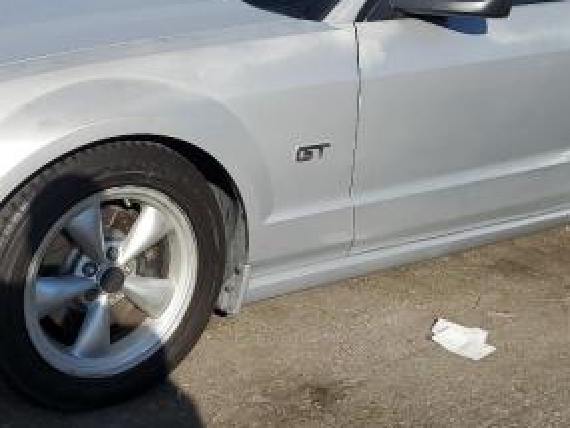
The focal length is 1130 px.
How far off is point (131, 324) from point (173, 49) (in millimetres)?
830

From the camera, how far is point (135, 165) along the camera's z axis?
306cm

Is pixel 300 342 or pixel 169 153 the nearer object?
pixel 169 153

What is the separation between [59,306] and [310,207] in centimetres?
86

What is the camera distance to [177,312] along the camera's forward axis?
3357 millimetres

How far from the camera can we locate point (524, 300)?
4359 millimetres

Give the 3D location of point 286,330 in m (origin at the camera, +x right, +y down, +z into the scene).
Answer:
(0.00, 0.40, 3.91)

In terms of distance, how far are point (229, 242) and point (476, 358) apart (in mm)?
962

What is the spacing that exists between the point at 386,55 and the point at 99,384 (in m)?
1.35

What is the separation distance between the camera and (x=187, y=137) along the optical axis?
3.14 m

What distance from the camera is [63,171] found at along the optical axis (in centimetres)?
294

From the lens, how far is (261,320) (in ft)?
13.0

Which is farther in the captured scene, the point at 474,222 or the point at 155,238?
the point at 474,222

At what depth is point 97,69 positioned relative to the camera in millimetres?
3037

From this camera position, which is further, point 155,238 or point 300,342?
point 300,342

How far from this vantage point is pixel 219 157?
323cm

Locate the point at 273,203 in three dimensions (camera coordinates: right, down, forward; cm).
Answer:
(-3, -3, 343)

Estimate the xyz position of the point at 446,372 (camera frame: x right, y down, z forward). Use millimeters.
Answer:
(516, 507, 3716)

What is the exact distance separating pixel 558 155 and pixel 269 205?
53.9 inches

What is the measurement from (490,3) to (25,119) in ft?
4.96

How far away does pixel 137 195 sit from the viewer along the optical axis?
3.15 metres
